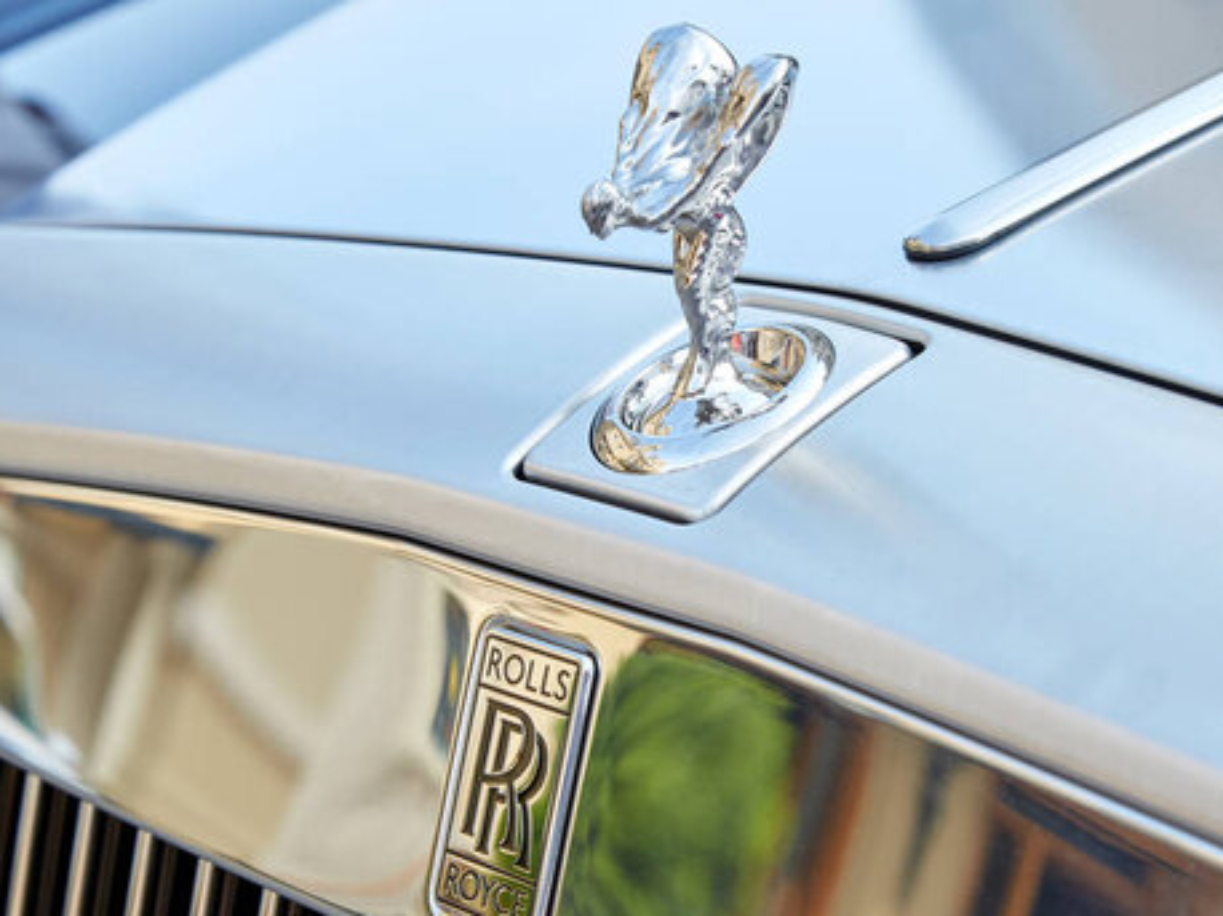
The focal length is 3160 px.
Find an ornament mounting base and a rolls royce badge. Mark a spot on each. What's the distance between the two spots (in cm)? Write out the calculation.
Ornament mounting base: pixel (714, 441), depth ≈ 73.6 cm
Rolls royce badge: pixel (511, 789), depth ≈ 72.1 cm
Difference across the image ≈ 9.2 cm
Depth difference = 73.6 - 72.1 = 1.5 cm
Total distance = √(difference across the image² + depth difference²) = √(9.2² + 1.5²) = 9.3 cm
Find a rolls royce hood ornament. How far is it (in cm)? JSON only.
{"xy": [695, 201], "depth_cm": 72.8}
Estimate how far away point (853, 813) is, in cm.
67.8
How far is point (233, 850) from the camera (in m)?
0.775
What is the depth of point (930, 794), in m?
0.670
